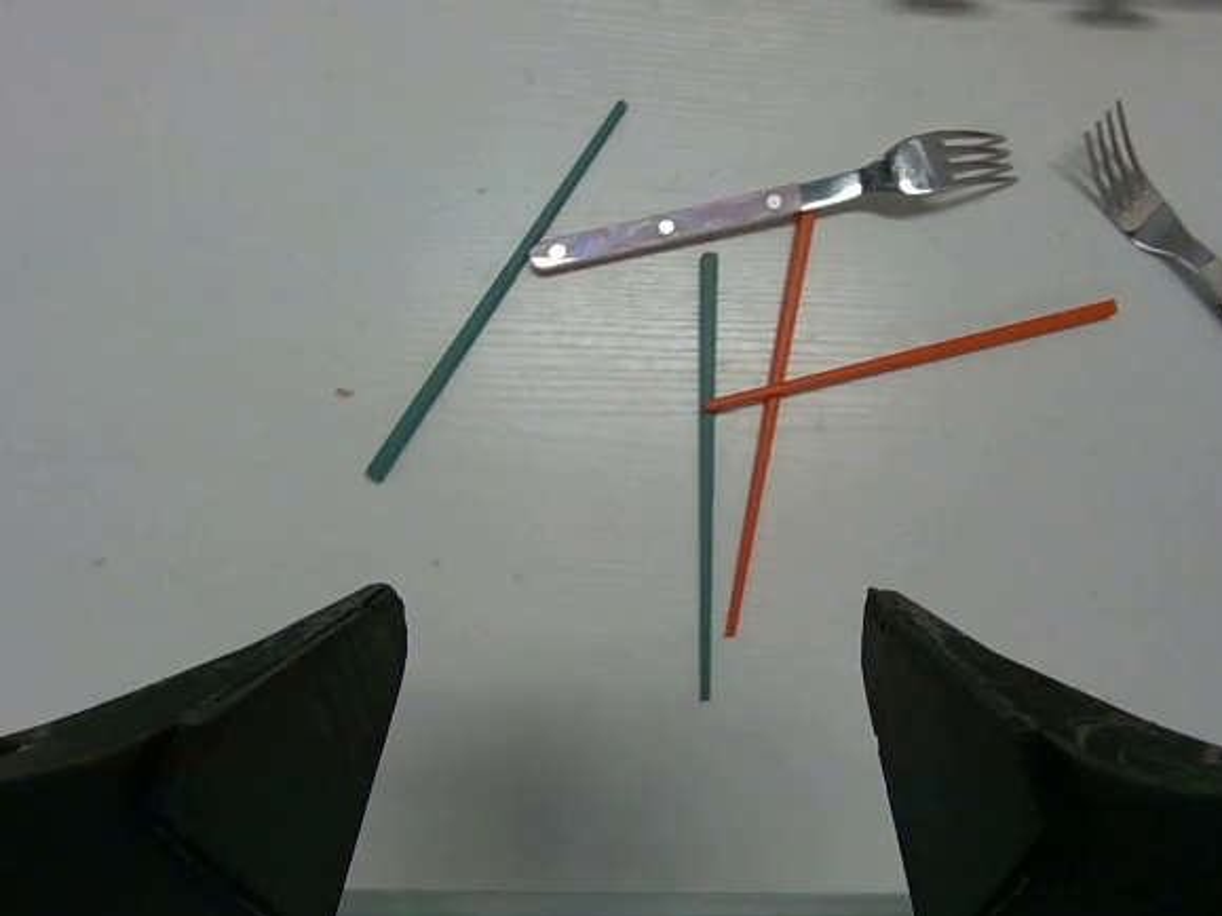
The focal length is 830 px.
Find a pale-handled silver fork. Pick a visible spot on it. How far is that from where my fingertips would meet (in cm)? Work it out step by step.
Where the fingertips would meet: pixel (629, 608), depth: about 14.9 cm
Pale-handled silver fork: pixel (944, 159), depth: about 34.3 cm
Forward = object depth - fingertip depth = 34.3 - 14.9 = 19.4 cm
Right of the fingertips: about 12.4 cm
Down from the fingertips: about -16.5 cm
Distance = sqrt(forward^2 + right^2 + down^2) = sqrt(19.4^2 + 12.4^2 + (-16.5)^2) = 28.3 cm
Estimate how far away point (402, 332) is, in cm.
34.2
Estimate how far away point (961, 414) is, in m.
0.360
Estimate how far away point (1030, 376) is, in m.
0.362
